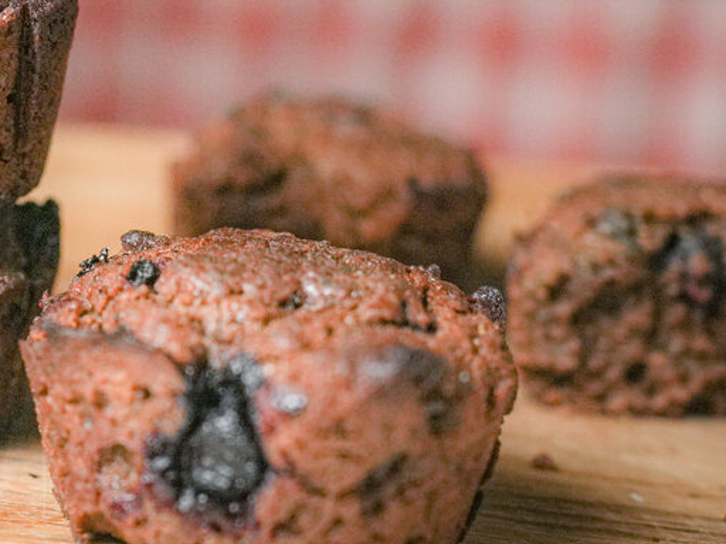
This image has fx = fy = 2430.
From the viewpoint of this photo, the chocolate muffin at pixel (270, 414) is 36 centimetres away.
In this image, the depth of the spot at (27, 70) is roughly 40 centimetres.
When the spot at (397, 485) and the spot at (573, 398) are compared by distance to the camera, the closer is the spot at (397, 485).
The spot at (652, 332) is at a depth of 43 centimetres.
